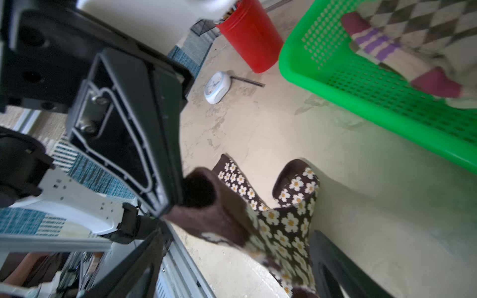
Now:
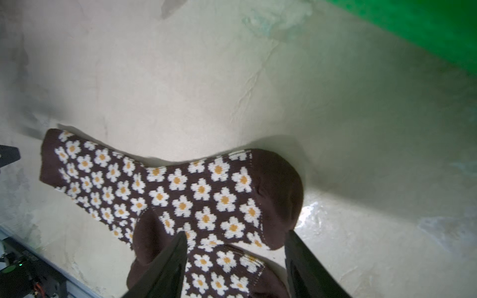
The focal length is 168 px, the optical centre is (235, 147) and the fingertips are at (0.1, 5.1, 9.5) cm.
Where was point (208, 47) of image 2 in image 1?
[312, 127]
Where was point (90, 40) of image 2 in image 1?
[257, 118]
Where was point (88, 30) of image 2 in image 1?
[258, 114]
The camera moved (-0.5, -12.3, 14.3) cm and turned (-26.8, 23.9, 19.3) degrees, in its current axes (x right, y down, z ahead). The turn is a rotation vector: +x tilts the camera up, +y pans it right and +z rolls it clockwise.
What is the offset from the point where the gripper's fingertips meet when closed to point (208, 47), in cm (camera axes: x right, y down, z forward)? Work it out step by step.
Same point in image 1: (312, 127)
Lens distortion: small, but non-square pixels can throw off triangulation
Estimated depth: about 13.4 cm
Right of the camera: about -2.2 cm
Down from the camera: about -7.5 cm
From the fingertips = (right, down, depth) - fingertips = (-2.2, -7.5, 13.4) - (0.1, 5.1, 9.5) = (-2.3, -12.6, 3.9) cm
Would closing now pinch that exact spot? no
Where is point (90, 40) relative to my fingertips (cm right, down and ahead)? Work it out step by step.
Same point in image 1: (257, 118)
Lens distortion: small
Without the rotation = (257, 118) rotated by (26.8, -23.9, -19.3) degrees = (151, 24)
Shift in x = 151 - 90 = 61 px
Pixels from centre = 151 - 235 = -84 px
Depth = (focal length * move right - pixels from centre * move ahead) / shift = (168 * (-0.5) - (-84) * 14.3) / 61 = (-84 - (-1201.2)) / 61 = 1117.2 / 61 = 18.3 cm
Right of the camera: about -15.8 cm
Down from the camera: about -10.9 cm
From the fingertips = (right, down, depth) - fingertips = (-15.8, -10.9, 18.3) - (0.1, 5.1, 9.5) = (-15.9, -16.0, 8.8) cm
Would closing now pinch that exact spot? no
